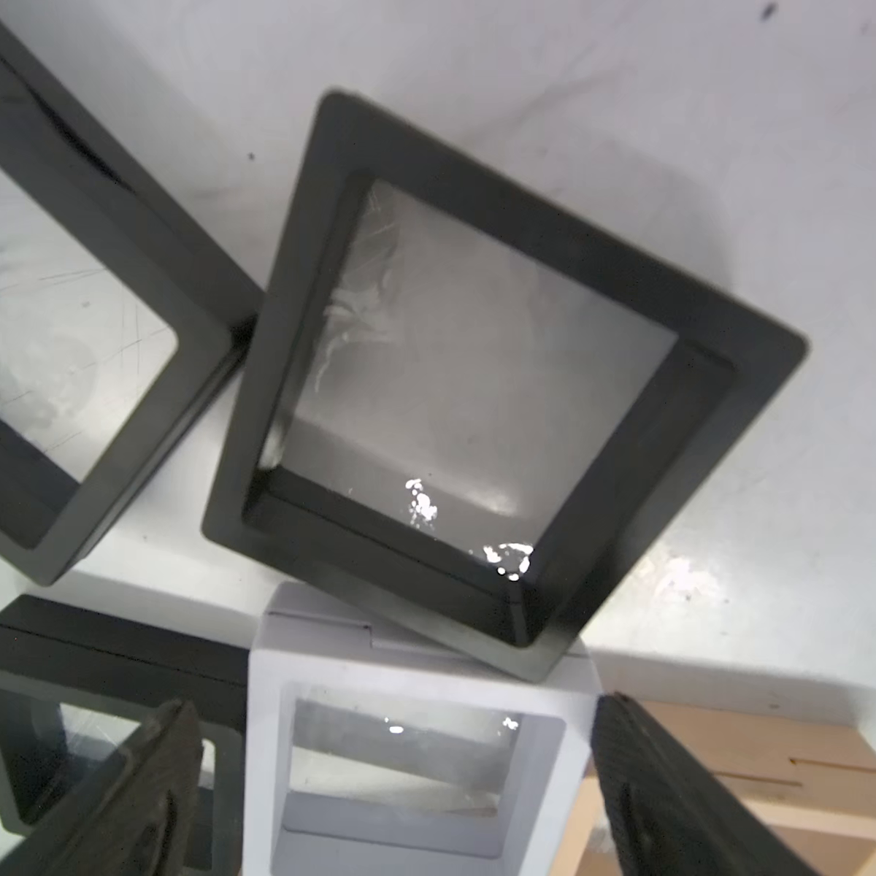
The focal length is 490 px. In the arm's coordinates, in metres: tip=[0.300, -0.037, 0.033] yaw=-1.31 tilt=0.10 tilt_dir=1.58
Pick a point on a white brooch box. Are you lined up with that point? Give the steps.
White brooch box: pixel (415, 758)
Going straight down, the gripper lands at: (389, 628)
Error right in the image ≈ 0.007 m
Error up in the image ≈ -0.037 m
Image right, in the arm's axes = (cos(yaw), sin(yaw)) = (cos(-1.31), sin(-1.31)) = (0.258, -0.966)
Image up, in the arm's axes = (-sin(yaw), cos(yaw)) = (0.966, 0.258)
Move = error right × image right + error up × image up = 0.007 × (0.258, -0.966) + (-0.037) × (0.966, 0.258) = (-0.034, -0.016) m
Goal = tip + move = (0.300, -0.037) + (-0.034, -0.016) = (0.266, -0.053) m
Distance to move = √((-0.034)² + (-0.016)²) = 0.038 m
Lined up (within 0.02 m)? 0.038 ≥ 0.02, so no
